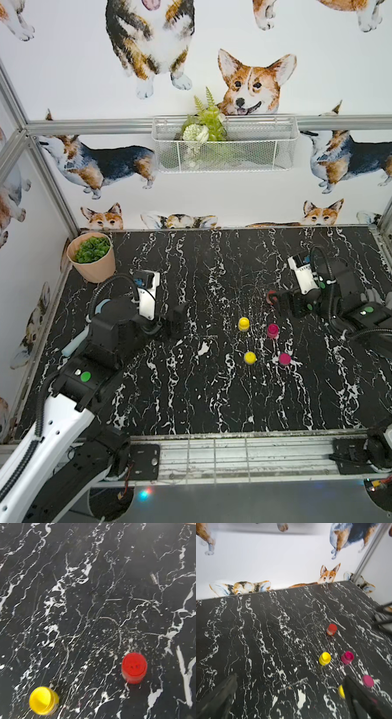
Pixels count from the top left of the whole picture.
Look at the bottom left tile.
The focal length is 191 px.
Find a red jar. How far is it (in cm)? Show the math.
Position in the image: (134, 668)
Endpoints: (121, 666), (146, 670)
Apparent size = sqrt((146 - 121)^2 + (670 - 666)^2) = 25 px
Physical size: about 3.3 cm
Distance from the camera = focal length * physical size / apparent size = 191 * 3.3 / 25 = 25.2 cm
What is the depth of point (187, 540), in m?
0.38
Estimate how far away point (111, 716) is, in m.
0.26
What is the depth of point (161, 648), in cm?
29.2
